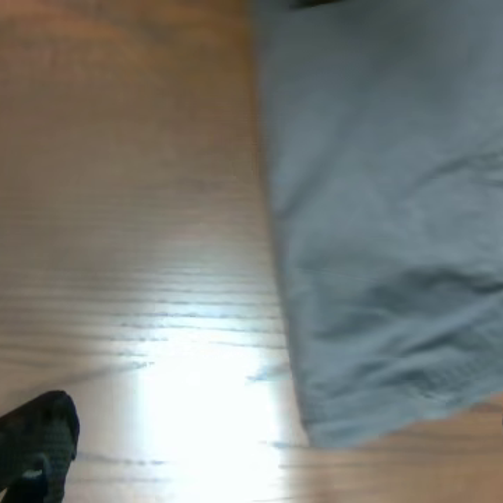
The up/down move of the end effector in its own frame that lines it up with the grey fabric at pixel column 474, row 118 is 2.5 cm up.
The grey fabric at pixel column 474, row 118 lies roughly 24.1 cm from the fingertips.
